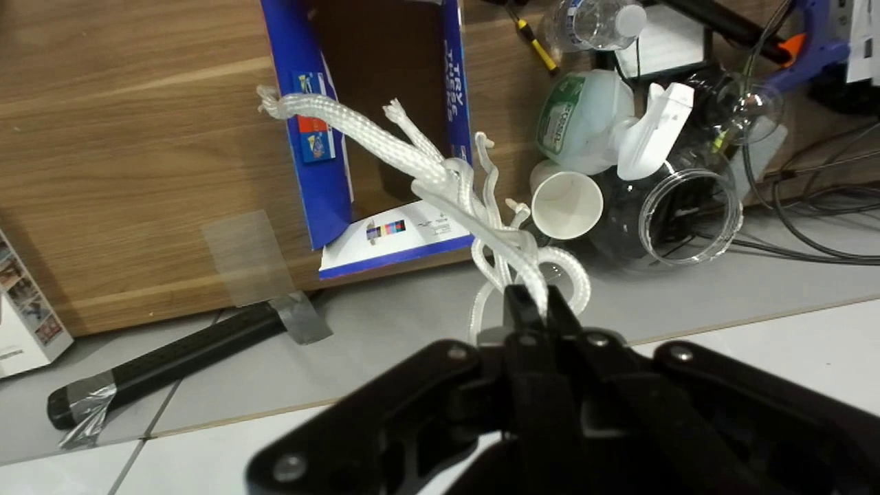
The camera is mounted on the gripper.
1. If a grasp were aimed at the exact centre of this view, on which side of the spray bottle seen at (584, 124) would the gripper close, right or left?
left
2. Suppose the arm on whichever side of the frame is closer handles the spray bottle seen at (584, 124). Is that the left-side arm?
no
